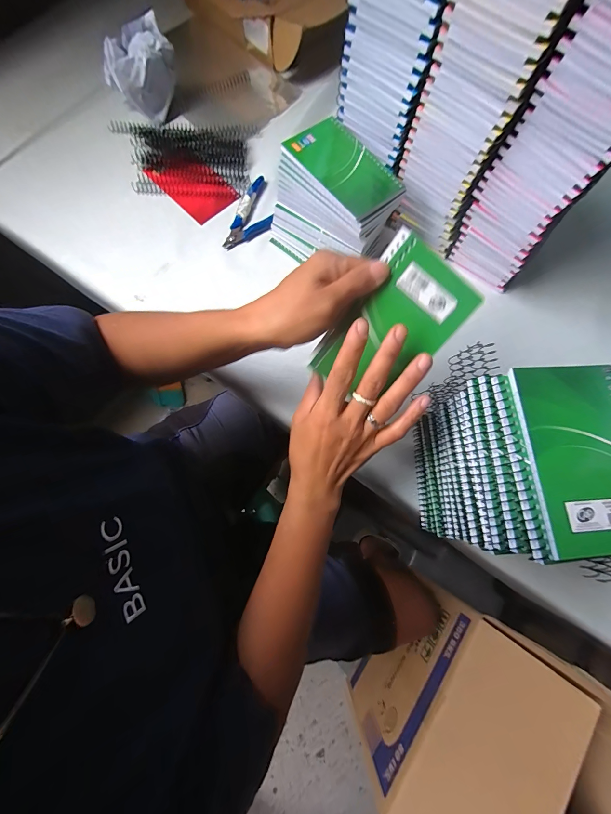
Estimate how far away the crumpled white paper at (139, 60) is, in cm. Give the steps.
Edges: (151, 9), (151, 122)
Actual size ≈ 16.4 cm
Apparent size = 122 − 9 = 113 px
Focal length ≈ 300 px
Depth = focal length × actual size ÷ apparent size = 300 × 16.4 ÷ 113 = 43.5 cm
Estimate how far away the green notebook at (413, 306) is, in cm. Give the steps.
Edges: (434, 253), (322, 378)
Actual size ≈ 14.2 cm
Apparent size = √((434 − 322)² + (378 − 253)²) = 168 px
Depth = focal length × actual size ÷ apparent size = 300 × 14.2 ÷ 168 = 25.4 cm
